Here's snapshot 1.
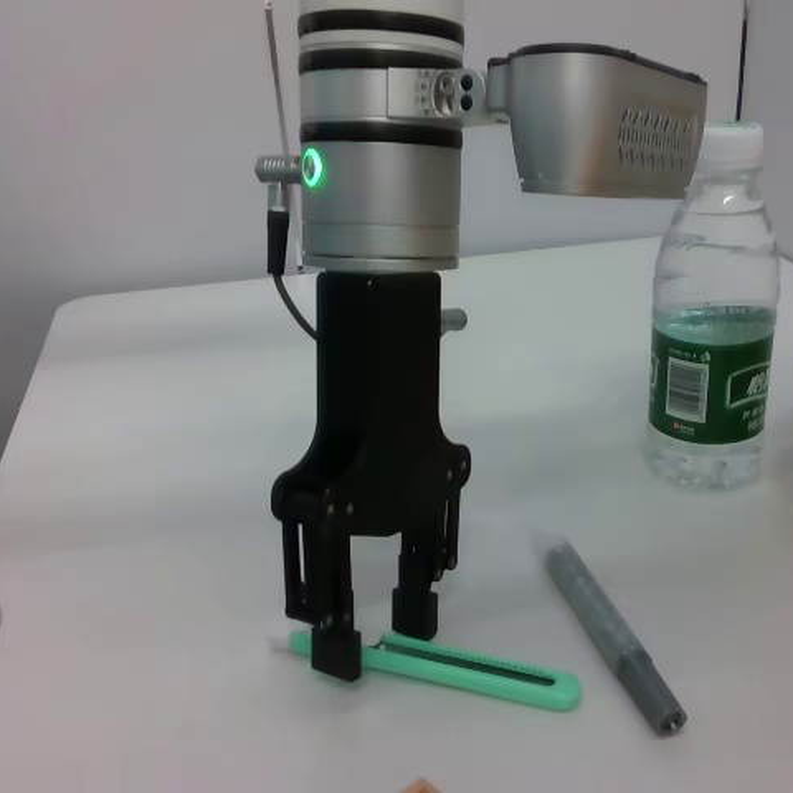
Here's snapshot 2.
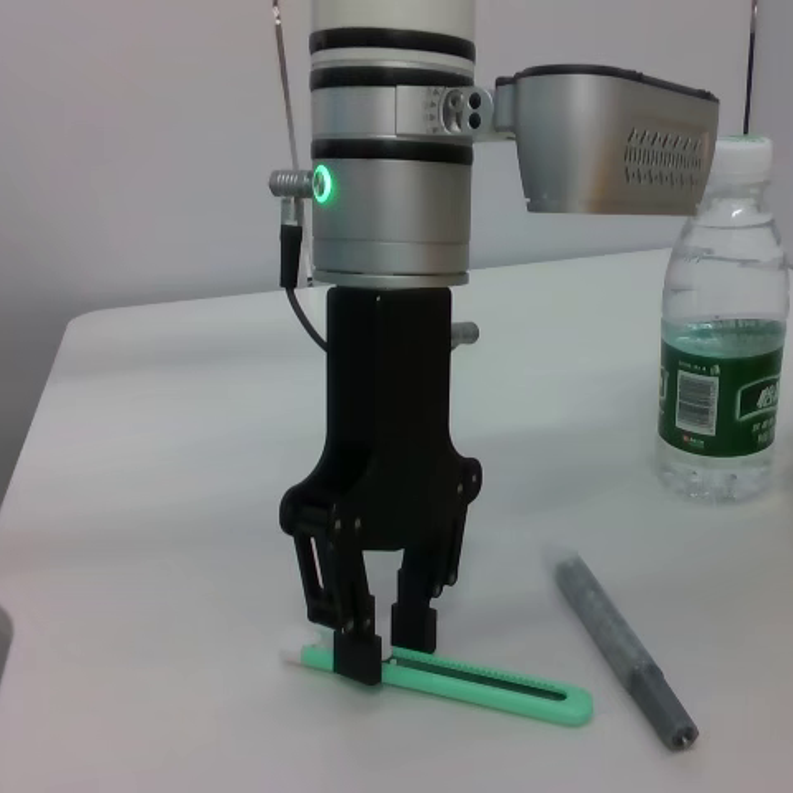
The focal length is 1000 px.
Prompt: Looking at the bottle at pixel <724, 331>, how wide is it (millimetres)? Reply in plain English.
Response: Somewhere near 60 millimeters.

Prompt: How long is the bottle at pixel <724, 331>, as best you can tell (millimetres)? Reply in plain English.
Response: around 177 millimeters

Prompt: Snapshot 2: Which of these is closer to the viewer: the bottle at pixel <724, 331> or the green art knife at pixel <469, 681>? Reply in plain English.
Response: The green art knife sits closer.

